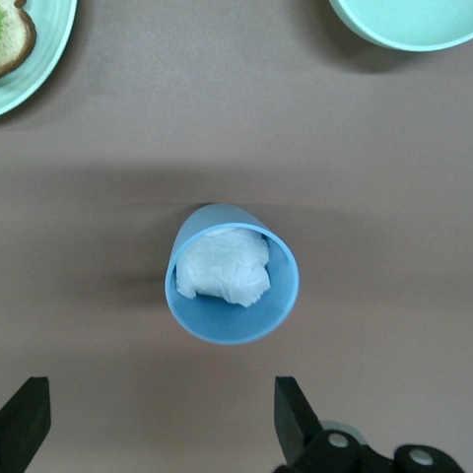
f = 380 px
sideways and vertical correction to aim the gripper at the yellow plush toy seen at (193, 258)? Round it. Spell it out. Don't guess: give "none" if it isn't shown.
none
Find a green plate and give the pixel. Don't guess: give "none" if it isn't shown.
(17, 83)
